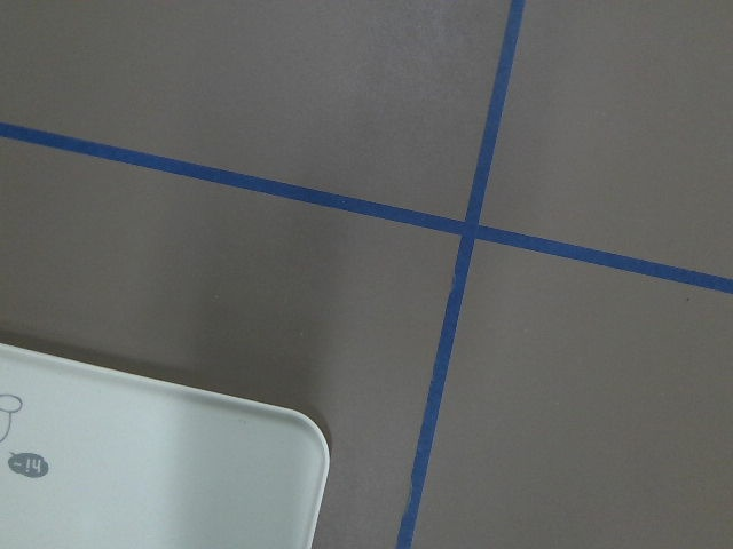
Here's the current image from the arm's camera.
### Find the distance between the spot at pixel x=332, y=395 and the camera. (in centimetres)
37.5

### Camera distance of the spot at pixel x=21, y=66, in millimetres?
382

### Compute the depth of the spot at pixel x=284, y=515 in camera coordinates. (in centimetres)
36.9

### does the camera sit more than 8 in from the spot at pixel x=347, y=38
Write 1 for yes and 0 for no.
1

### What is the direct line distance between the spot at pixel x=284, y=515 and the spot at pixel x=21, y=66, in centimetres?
37.4

